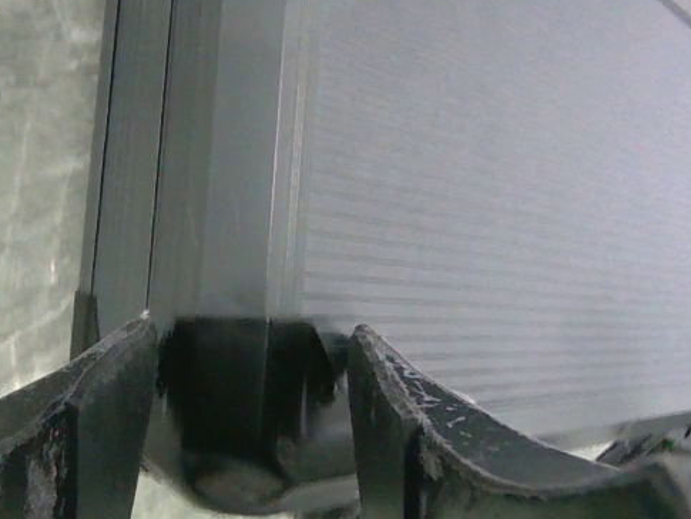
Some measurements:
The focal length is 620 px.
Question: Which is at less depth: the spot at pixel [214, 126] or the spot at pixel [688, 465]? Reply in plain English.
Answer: The spot at pixel [688, 465], I think.

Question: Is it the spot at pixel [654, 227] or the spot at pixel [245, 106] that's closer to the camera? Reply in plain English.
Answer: Going with the spot at pixel [245, 106].

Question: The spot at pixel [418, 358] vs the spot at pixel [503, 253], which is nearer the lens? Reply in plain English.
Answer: The spot at pixel [418, 358] is closer.

